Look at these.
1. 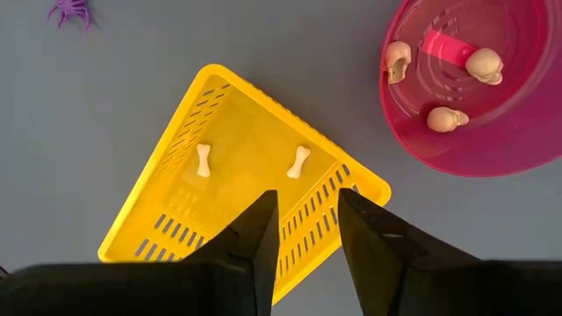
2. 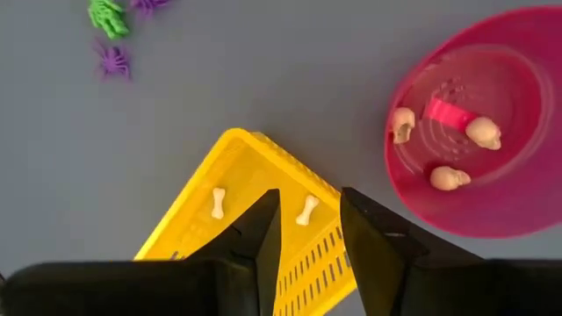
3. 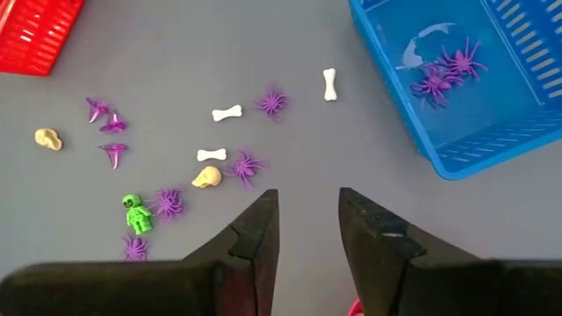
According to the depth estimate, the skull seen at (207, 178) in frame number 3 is 22.8 centimetres from the camera.
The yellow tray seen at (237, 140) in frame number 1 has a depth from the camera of 19.8 centimetres.
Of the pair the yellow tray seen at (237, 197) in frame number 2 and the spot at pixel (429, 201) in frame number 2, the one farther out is the yellow tray seen at (237, 197) in frame number 2.
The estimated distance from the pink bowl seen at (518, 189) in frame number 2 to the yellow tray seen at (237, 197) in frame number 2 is 18.6 centimetres.
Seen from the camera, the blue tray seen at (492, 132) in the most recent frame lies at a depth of 19.5 centimetres.
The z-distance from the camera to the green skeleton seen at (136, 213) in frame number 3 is 23.9 centimetres.
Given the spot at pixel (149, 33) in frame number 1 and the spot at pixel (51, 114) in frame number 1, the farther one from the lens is the spot at pixel (51, 114) in frame number 1.
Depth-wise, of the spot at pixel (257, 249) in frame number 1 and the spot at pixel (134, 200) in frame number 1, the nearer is the spot at pixel (257, 249) in frame number 1.
